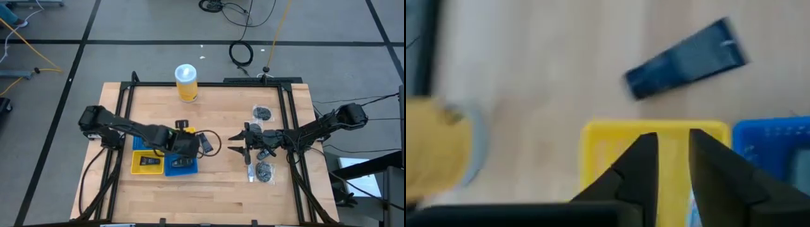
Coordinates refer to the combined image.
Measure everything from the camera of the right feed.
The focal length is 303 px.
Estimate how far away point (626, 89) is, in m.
0.29
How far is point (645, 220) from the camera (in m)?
0.06
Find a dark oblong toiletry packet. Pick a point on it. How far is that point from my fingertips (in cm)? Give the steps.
Where the fingertips would meet: at (670, 139), depth ≈ 11.0 cm
Dark oblong toiletry packet: at (686, 69), depth ≈ 25.5 cm
Ahead = object depth − fingertip depth = 25.5 − 11.0 = 14.5 cm
Right of the fingertips ≈ 2.8 cm
Down from the fingertips ≈ -3.4 cm
Straight-line distance = √(ahead² + right² + down²) = √(14.5² + 2.8² + (-3.4)²) = 15.2 cm
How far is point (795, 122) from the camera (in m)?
0.20
